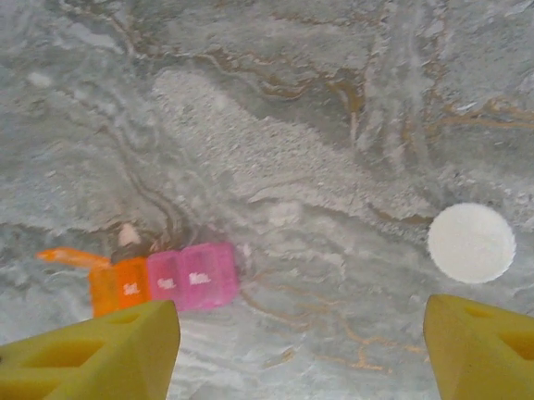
Which direction, right or left in the image, do you nudge the pill at (128, 234) to move it farther from the round white cap at (471, 243)? Answer: left
Scanning the image from right to left, would you reach the pill at (128, 234) after or before the gripper? Answer: after
In a top-bottom mirrored copy of this photo, which side shows the round white cap at (471, 243), right or left? Answer: right
If the camera moved only as far as the round white cap at (471, 243) is away, would it still fall short of the pill at (128, 234)? Answer: yes
